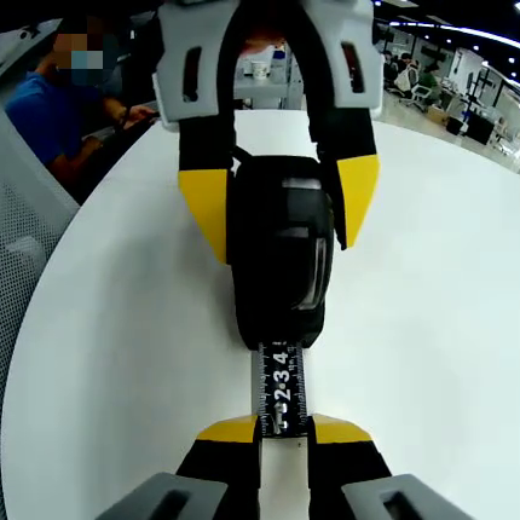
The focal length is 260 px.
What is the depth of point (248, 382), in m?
0.136
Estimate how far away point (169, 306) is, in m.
0.159
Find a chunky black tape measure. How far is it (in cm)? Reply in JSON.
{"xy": [282, 375], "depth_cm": 12.8}
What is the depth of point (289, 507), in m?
0.099
